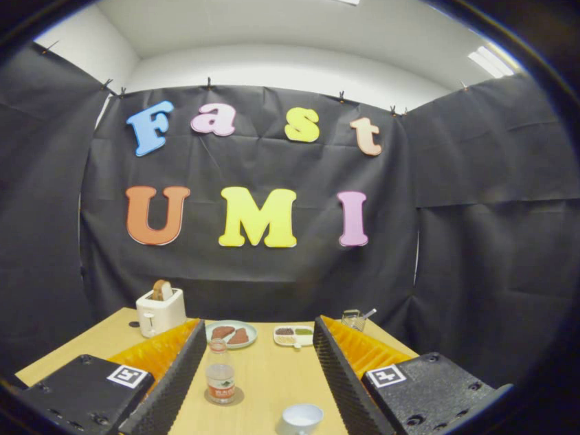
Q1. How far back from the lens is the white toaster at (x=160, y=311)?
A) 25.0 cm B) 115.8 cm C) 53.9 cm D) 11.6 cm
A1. C) 53.9 cm

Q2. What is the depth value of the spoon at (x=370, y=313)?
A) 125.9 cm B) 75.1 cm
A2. B) 75.1 cm

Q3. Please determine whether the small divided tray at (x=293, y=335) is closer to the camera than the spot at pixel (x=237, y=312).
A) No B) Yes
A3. B) Yes

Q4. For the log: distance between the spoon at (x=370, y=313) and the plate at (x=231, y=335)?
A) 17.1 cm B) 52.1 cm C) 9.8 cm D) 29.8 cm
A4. B) 52.1 cm

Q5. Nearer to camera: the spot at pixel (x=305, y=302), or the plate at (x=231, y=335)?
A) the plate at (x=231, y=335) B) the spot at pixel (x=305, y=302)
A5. A) the plate at (x=231, y=335)

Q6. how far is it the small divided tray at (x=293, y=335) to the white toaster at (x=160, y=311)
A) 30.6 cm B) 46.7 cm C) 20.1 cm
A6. B) 46.7 cm

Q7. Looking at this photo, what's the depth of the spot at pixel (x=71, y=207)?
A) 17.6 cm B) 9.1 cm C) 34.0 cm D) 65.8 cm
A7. D) 65.8 cm

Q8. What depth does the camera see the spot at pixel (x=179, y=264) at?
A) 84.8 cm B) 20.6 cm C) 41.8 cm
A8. A) 84.8 cm

